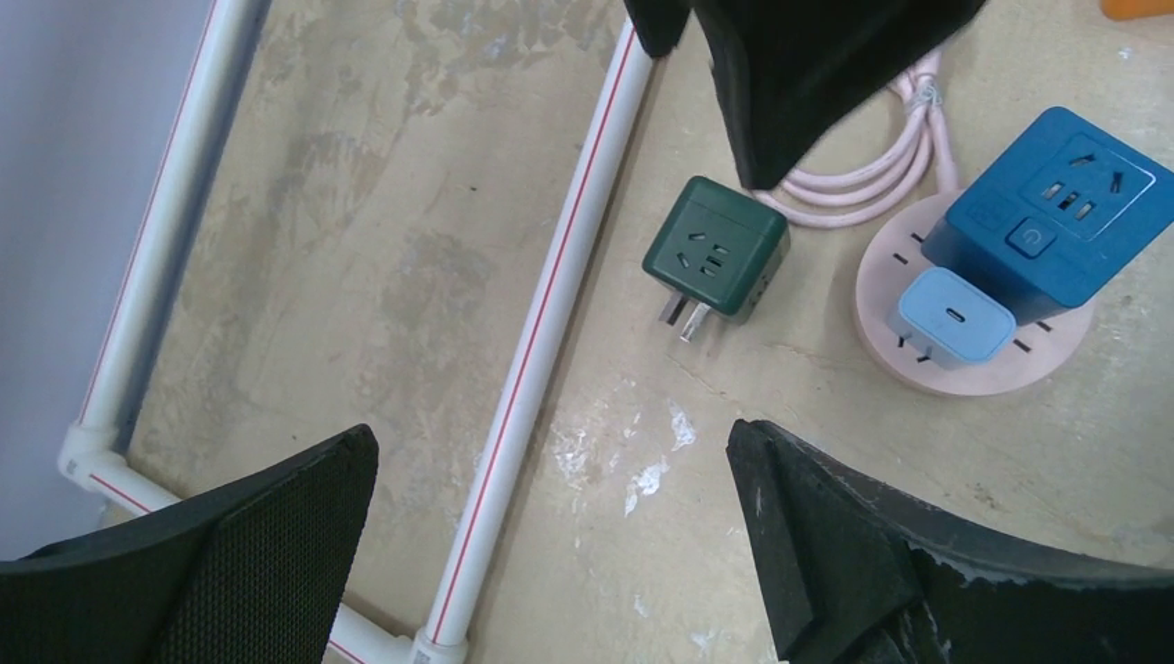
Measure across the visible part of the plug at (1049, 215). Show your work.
True size ≈ 5.8 cm
Endpoints: (995, 162), (1112, 276)
Size in the image = √((1112 - 995)² + (276 - 162)²) = 163 px
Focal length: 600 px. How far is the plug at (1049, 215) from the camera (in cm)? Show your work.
Depth = focal length · true size / size in the image = 600 · 5.8 / 163 = 21.3 cm
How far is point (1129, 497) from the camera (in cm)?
27.6
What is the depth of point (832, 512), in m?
0.093
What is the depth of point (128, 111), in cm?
47.6
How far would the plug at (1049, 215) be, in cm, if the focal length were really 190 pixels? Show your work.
Depth = focal length · true size / size in the image = 190 · 5.8 / 163 = 6.8 cm
